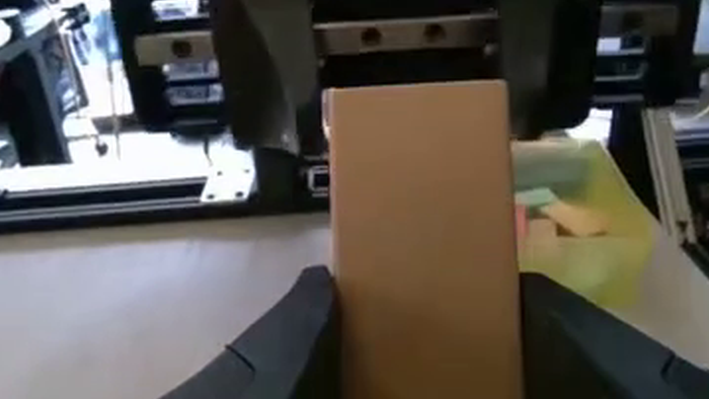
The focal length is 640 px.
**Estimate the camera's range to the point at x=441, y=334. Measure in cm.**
10.0 centimeters

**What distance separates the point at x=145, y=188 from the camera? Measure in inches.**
28.9 inches

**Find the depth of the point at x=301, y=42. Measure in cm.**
16.8 centimeters

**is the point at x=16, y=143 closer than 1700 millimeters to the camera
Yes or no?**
no

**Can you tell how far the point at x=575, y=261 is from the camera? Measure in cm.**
49.6 centimeters

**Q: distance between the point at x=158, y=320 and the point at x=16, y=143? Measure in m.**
2.347 meters

